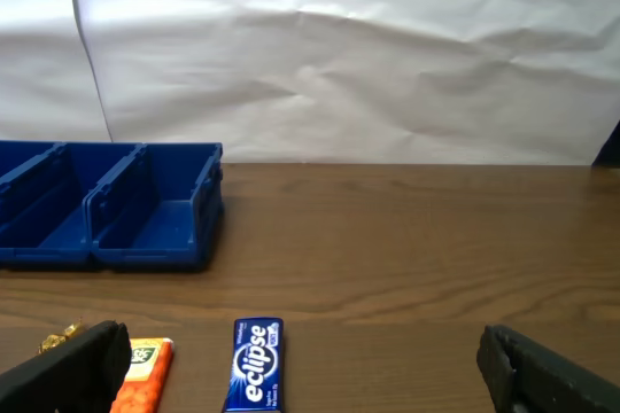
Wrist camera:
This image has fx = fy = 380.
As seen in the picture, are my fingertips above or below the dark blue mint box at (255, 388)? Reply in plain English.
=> In the picture, the fingertips are above the dark blue mint box at (255, 388).
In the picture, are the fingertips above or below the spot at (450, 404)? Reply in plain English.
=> The fingertips appear above the spot at (450, 404) in the picture.
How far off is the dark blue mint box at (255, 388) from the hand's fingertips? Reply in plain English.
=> 176 mm away.
